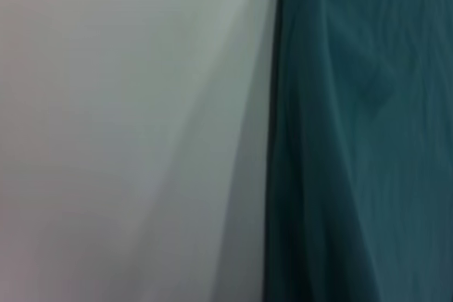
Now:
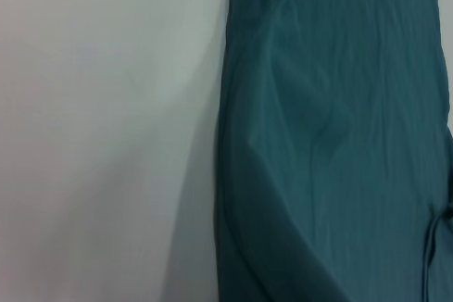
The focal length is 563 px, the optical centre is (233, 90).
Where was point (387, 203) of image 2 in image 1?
[426, 168]
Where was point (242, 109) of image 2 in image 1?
[292, 57]
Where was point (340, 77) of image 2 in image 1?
[384, 38]
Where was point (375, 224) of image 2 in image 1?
[414, 188]
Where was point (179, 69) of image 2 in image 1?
[231, 13]
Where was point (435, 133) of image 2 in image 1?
out of view
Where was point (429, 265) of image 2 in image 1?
out of view
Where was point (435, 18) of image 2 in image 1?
out of view
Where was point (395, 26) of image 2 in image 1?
out of view
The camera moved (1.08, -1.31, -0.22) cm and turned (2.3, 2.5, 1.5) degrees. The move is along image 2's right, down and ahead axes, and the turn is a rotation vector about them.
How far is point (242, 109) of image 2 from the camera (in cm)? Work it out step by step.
Same point in image 1: (292, 57)
Lens distortion: small
Without the rotation = (292, 57) rotated by (-2.3, -2.5, -1.5) degrees = (267, 79)
Disparity in y = 79 - 109 = -30 px
Pixels from centre = 79 - 90 = -11 px
Depth = (focal length × move down - pixels from centre × move ahead) / disparity = (563 × (-1.31) - (-11) × (-0.22)) / (-30) = (-737.53 - 2.42) / (-30) = -739.95 / (-30) = 24.7 cm
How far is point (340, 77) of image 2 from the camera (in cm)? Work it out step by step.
Same point in image 1: (384, 38)
Lens distortion: small
Without the rotation = (384, 38) rotated by (-2.3, -2.5, -1.5) degrees = (356, 58)
Disparity in y = 58 - 77 = -19 px
Pixels from centre = 58 - 90 = -32 px
Depth = (focal length × move down - pixels from centre × move ahead) / disparity = (563 × (-1.31) - (-32) × (-0.22)) / (-19) = (-737.53 - 7.04) / (-19) = -744.57 / (-19) = 39.2 cm
